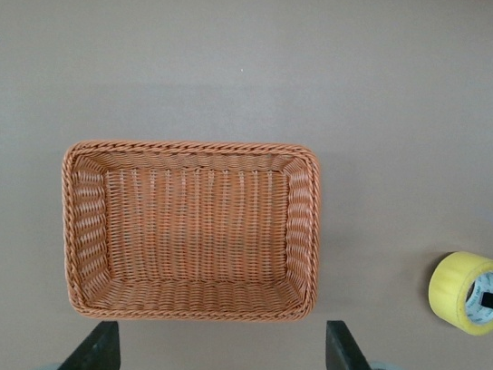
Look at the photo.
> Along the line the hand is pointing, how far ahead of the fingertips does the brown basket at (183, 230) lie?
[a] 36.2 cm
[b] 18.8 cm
a
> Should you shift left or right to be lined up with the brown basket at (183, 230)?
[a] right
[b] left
b
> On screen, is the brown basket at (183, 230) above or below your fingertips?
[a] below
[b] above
b
